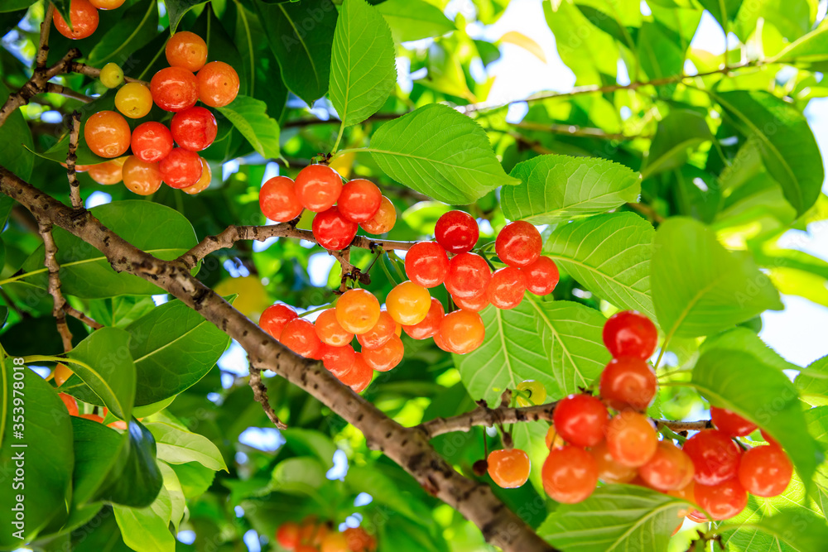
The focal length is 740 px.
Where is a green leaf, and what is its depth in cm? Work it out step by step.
Position in the image: (438, 155)
Edges: (375, 133), (516, 181)
Size in the image = √((516 - 375)² + (181 - 133)²) = 149 px
Real size ≈ 6.2 cm
Depth = focal length × real size / size in the image = 740 × 6.2 / 149 = 30.8 cm
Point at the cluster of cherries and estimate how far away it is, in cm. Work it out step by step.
Position in the image: (639, 444)
Edges: (532, 400), (791, 474)
Size in the image = √((791 - 532)² + (474 - 400)²) = 269 px
Real size ≈ 8.8 cm
Depth = focal length × real size / size in the image = 740 × 8.8 / 269 = 24.2 cm
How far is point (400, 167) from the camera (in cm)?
32.1
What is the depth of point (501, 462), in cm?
27.9
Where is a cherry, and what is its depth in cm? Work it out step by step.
Position in the image: (713, 456)
Edges: (695, 434), (729, 478)
Size in the image = √((729 - 695)² + (478 - 434)²) = 56 px
Real size ≈ 1.9 cm
Depth = focal length × real size / size in the image = 740 × 1.9 / 56 = 25.1 cm
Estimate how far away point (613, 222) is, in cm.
32.2
